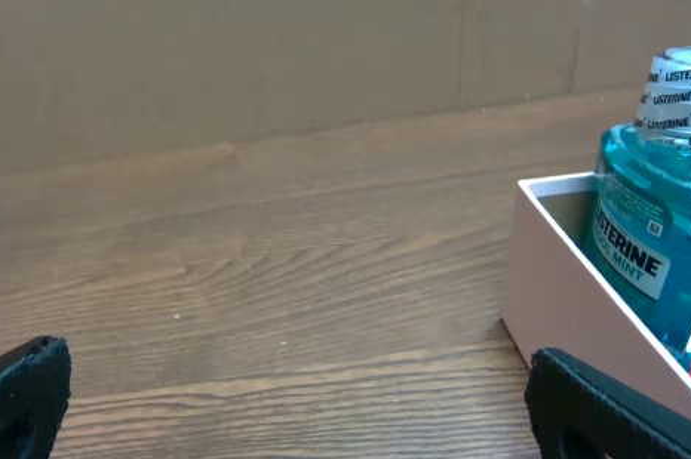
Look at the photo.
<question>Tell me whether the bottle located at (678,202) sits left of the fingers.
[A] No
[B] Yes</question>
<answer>[A]</answer>
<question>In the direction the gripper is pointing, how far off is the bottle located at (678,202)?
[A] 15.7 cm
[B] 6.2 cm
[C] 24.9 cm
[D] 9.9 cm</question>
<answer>[D]</answer>
